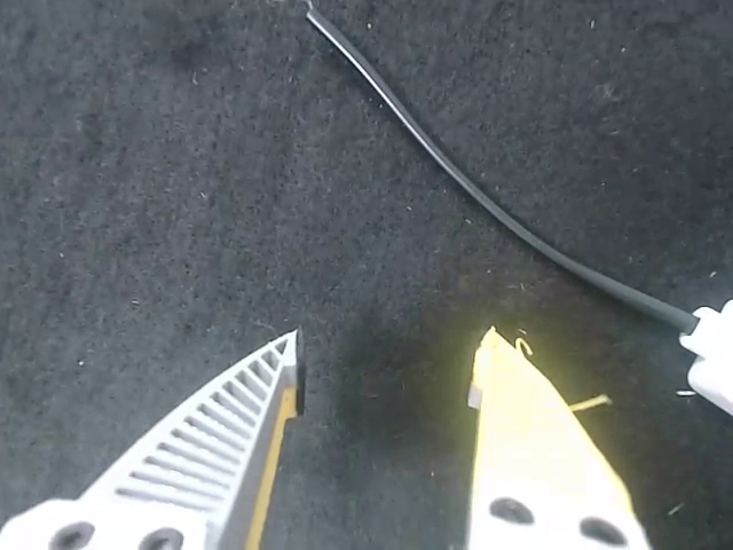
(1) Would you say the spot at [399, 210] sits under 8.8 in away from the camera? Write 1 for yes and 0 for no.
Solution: 1
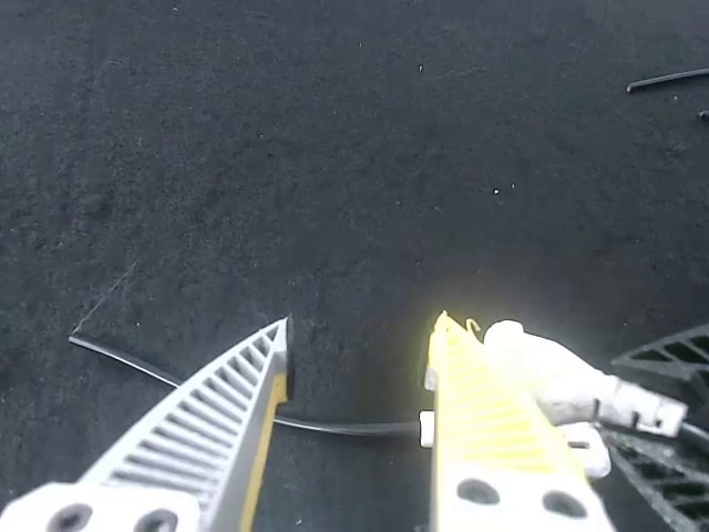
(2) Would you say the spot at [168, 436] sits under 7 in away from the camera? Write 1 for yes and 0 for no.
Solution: 1
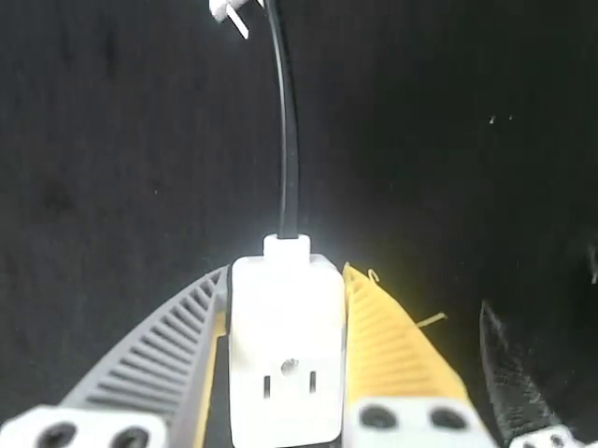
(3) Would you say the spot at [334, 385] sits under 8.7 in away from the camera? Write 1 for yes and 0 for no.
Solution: 1
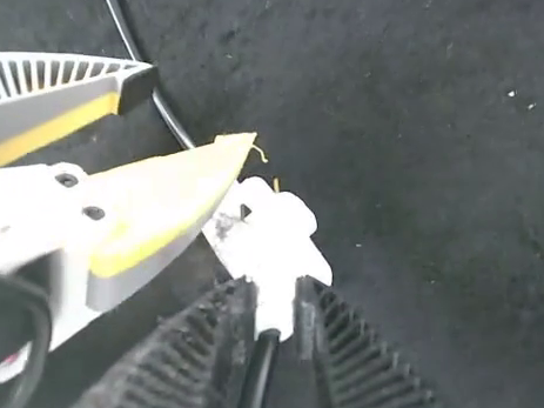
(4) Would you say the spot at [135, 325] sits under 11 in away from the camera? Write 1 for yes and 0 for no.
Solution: 1
